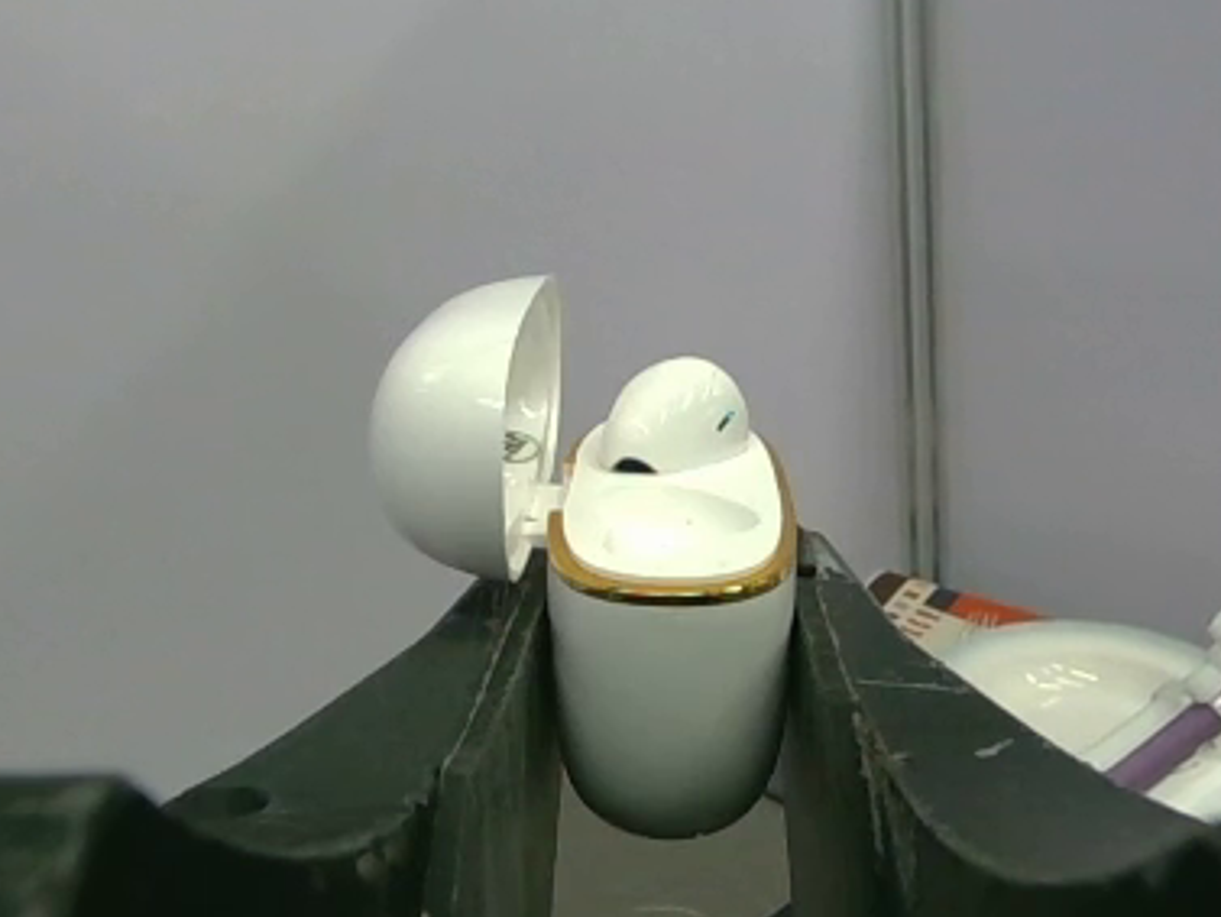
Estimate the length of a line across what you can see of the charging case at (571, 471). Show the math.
Real size ≈ 5.9 cm
Endpoints: (453, 298), (773, 766)
Size in pixels = √((773 − 453)² + (766 − 298)²) = 567 px
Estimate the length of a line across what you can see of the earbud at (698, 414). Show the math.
Real size ≈ 1.5 cm
Endpoints: (610, 414), (746, 414)
Size in pixels = 746 − 610 = 136 px
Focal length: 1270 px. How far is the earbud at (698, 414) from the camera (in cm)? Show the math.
Depth = focal length × real size ÷ size in pixels = 1270 × 1.5 ÷ 136 = 14.0 cm
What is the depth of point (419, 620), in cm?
84.0
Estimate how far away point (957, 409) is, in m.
1.112
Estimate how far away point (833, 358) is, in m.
1.065
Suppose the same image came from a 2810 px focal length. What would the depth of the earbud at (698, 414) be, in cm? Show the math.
Depth = focal length × real size ÷ size in pixels = 2810 × 1.5 ÷ 136 = 31.0 cm
